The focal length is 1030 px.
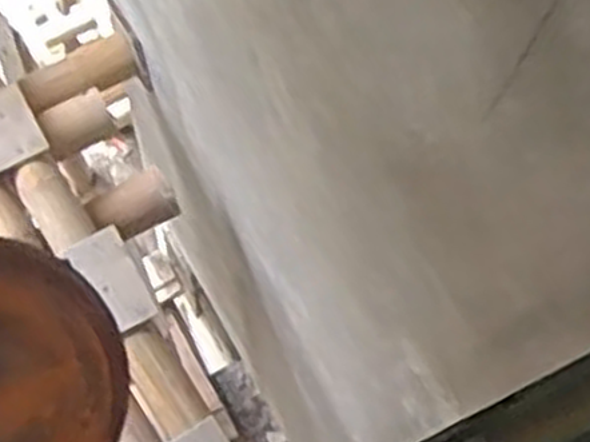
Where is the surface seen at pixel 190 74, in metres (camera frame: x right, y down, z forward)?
(-0.164, -0.228, 1.615)

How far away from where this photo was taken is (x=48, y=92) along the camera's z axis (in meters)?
1.851

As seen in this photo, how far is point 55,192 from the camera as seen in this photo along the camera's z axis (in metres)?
1.672

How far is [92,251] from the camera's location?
5.353 feet

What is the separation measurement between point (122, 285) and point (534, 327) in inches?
41.25

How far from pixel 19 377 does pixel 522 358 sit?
0.359 metres

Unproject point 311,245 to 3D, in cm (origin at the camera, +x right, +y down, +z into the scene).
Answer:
(2.1, 3.1, 132.2)

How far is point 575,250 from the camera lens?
0.570 m

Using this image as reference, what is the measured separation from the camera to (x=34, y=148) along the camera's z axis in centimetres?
165.5

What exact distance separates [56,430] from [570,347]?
0.305 metres

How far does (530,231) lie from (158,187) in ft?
3.811

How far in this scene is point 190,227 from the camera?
265.0cm

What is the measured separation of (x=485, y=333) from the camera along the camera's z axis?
2.505 feet

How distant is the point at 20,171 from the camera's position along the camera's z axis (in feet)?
5.423

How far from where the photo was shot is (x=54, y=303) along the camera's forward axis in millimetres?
521

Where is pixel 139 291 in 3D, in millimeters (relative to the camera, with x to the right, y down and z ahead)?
(-247, 112, 1613)
